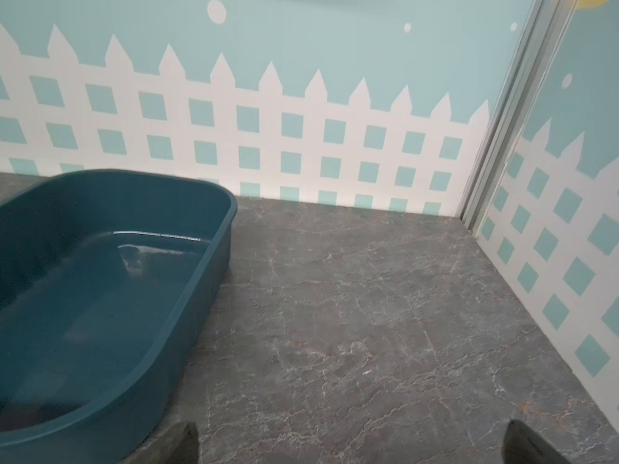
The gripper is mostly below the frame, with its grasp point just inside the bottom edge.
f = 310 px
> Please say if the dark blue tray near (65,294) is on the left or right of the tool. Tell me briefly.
Left, judging by the image.
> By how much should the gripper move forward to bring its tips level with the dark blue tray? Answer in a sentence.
It's 16.2 centimeters.
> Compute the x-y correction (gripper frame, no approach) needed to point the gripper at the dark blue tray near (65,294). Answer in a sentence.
The gripper should go 23.4 centimeters left and 4.8 centimeters down.
